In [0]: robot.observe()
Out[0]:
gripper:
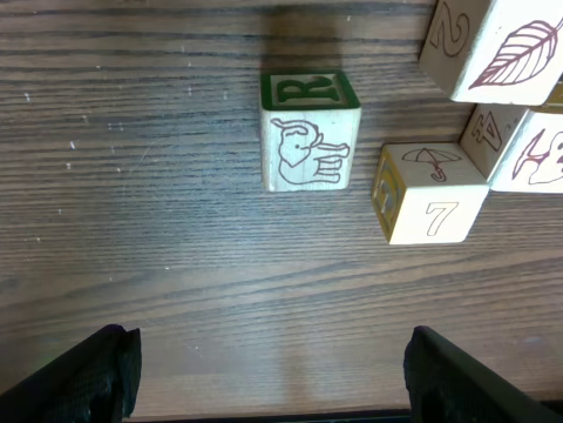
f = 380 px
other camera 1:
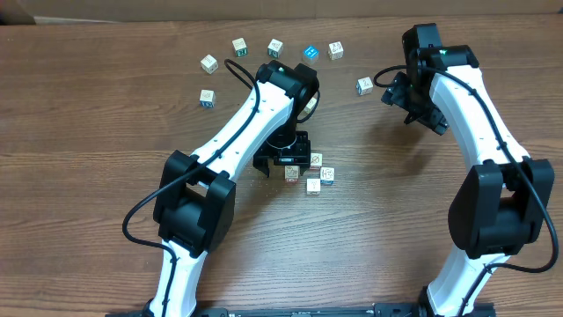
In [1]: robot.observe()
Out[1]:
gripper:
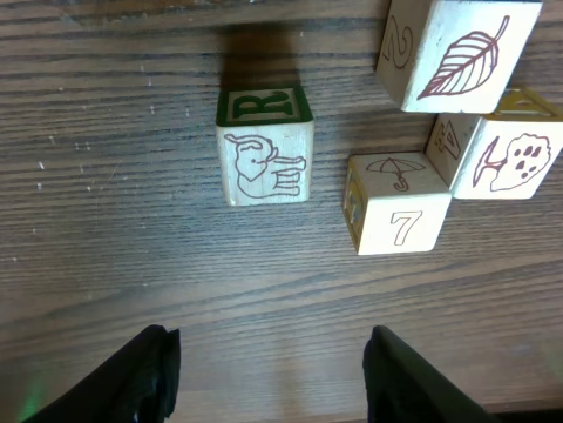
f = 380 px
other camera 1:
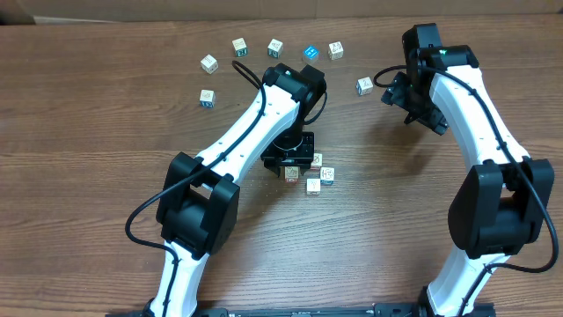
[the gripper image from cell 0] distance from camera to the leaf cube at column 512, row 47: 4 inches
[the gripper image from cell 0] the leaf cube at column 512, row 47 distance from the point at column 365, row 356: 9 inches
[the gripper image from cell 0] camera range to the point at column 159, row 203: 7 inches
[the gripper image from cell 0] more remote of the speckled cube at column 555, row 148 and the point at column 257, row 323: the point at column 257, row 323
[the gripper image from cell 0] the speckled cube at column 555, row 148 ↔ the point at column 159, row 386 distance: 11 inches
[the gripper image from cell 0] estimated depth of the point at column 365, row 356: 11 inches
